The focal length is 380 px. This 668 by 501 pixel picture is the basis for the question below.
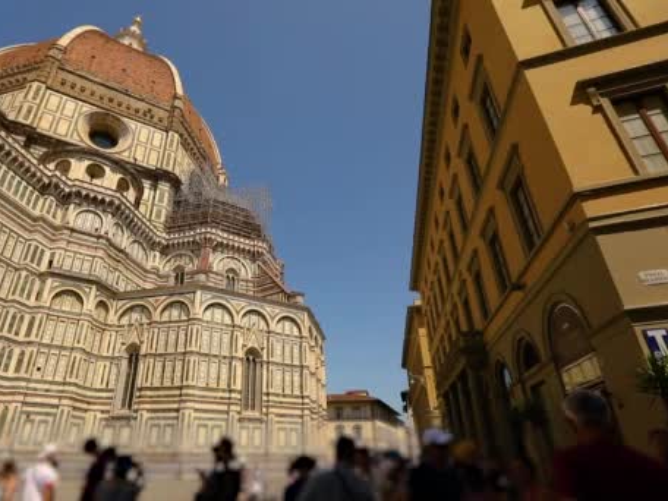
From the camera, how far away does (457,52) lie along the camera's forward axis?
48.8 ft

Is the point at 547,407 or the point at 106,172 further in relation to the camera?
the point at 106,172

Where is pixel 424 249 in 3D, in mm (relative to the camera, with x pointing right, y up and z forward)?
(6031, 40, 26977)

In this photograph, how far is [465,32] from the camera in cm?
1402

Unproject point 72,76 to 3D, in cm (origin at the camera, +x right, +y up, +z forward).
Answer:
(-2448, 1621, 3330)

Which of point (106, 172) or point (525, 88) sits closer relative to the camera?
point (525, 88)

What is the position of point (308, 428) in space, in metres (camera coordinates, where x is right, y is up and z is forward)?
(-1.74, -11.36, 24.27)

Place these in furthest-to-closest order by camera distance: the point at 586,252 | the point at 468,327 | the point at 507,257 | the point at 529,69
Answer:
the point at 468,327
the point at 507,257
the point at 529,69
the point at 586,252

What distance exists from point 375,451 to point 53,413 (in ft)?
63.6

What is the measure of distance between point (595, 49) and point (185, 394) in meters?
22.7

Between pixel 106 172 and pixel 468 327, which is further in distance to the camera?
pixel 106 172

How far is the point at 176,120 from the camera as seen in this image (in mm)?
37704

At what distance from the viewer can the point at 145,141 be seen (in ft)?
112

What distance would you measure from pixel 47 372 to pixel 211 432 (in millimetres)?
9741

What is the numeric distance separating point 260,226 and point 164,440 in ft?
65.1

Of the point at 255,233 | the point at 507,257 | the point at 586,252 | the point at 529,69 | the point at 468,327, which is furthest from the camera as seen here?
the point at 255,233

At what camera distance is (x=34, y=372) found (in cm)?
1931

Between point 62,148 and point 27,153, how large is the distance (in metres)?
6.12

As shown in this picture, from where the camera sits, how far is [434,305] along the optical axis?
2555 centimetres

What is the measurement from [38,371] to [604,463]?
83.4 ft

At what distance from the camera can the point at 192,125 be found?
1695 inches

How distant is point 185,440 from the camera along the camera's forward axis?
1984 centimetres

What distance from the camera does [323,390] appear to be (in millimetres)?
30806
